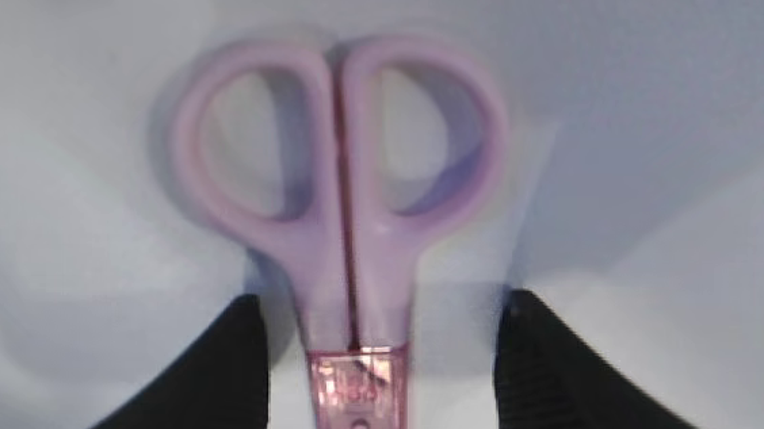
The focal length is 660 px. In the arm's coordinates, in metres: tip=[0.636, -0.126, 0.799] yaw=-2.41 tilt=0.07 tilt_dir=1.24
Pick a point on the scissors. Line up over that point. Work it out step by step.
Scissors: pixel (351, 218)
Spot straight below the gripper: (378, 311)
Error right in the image ≈ -0.005 m
Error up in the image ≈ 0.022 m
Image right, in the arm's axes = (cos(yaw), sin(yaw)) = (cos(-2.41), sin(-2.41)) = (-0.744, -0.668)
Image up, in the arm's axes = (-sin(yaw), cos(yaw)) = (0.668, -0.744)
Move = error right × image right + error up × image up = -0.005 × (-0.744, -0.668) + 0.022 × (0.668, -0.744) = (0.018, -0.013) m
Goal = tip + move = (0.636, -0.126) + (0.018, -0.013) = (0.654, -0.139) m
Distance to move = √(0.018² + (-0.013)²) = 0.022 m
Already lined up (within 0.02 m)? 0.022 ≥ 0.02, so no
